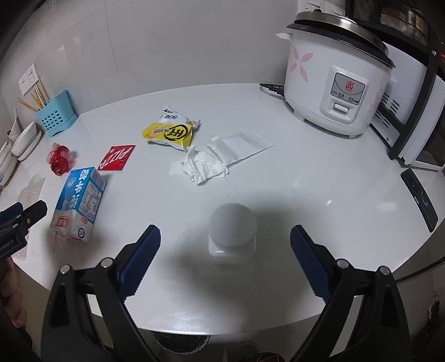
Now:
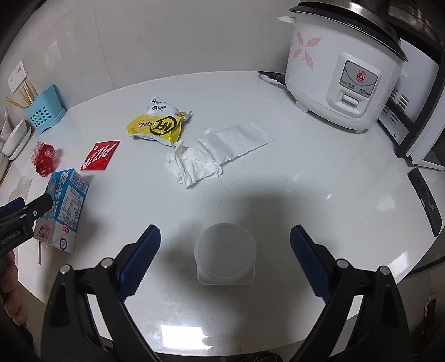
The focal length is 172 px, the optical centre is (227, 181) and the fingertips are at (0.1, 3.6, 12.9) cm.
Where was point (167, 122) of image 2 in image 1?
[179, 129]
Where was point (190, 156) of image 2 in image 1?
[200, 158]
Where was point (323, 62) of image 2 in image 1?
[316, 75]
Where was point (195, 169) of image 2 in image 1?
[206, 169]
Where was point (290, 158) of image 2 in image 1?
[287, 160]
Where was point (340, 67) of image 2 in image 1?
[330, 79]
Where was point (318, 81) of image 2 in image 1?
[312, 92]
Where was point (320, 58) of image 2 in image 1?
[313, 72]
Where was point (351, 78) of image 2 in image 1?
[340, 89]
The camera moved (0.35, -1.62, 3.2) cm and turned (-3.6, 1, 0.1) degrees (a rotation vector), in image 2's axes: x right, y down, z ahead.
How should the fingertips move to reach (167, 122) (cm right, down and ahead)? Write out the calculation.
Same point in image 1: (179, 129)
Lens distortion: small
With the camera's turn undone = (179, 129) rotated by (3.6, -1, -0.1) degrees = (175, 117)
Parallax in x = 175 - 167 = 8 px, too small to triangulate
Estimated depth ≈ 23.6 cm
Right of the camera ≈ -9.0 cm
Down from the camera ≈ -8.8 cm
From the fingertips = (right, down, depth) - fingertips = (-9.0, -8.8, 23.6) - (0.1, 3.6, 12.9) = (-9.1, -12.4, 10.7) cm
Between the fingers? no
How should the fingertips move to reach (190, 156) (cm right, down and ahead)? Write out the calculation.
Same point in image 1: (200, 158)
Lens distortion: small
With the camera's turn undone = (200, 158) rotated by (3.6, -1, -0.1) degrees = (197, 147)
Parallax in y = 147 - 156 = -9 px, too small to triangulate
Estimated depth ≈ 19.4 cm
Right of the camera ≈ -4.3 cm
Down from the camera ≈ -2.9 cm
From the fingertips = (right, down, depth) - fingertips = (-4.3, -2.9, 19.4) - (0.1, 3.6, 12.9) = (-4.4, -6.5, 6.5) cm
Between the fingers? no
